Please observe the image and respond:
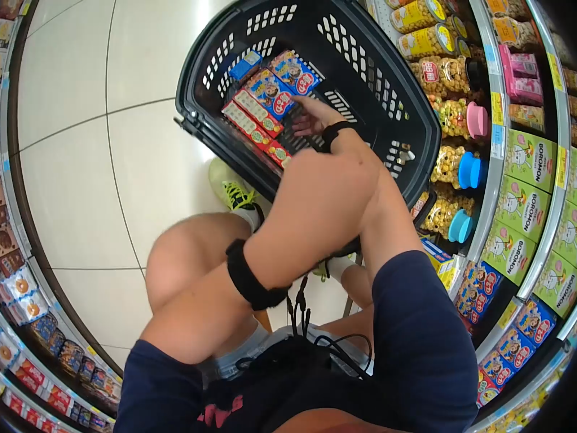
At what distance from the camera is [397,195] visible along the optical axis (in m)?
0.285

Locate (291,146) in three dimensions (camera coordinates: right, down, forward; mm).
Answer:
(13, -211, 654)

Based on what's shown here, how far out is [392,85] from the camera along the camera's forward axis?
0.365m

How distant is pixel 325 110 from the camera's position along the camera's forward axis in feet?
1.359

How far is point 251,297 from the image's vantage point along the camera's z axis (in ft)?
0.606

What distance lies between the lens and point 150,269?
0.815 feet

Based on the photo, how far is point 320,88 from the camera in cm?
59.5

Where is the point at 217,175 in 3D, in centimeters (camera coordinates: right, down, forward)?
(-21.3, -12.3, 63.9)

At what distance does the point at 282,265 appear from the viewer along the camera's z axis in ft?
0.572

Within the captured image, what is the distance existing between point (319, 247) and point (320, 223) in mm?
21

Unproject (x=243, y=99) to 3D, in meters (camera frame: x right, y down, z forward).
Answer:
(-0.107, -0.291, 0.488)

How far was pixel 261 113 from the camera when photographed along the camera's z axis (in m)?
0.510

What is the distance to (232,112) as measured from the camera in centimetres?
49.2
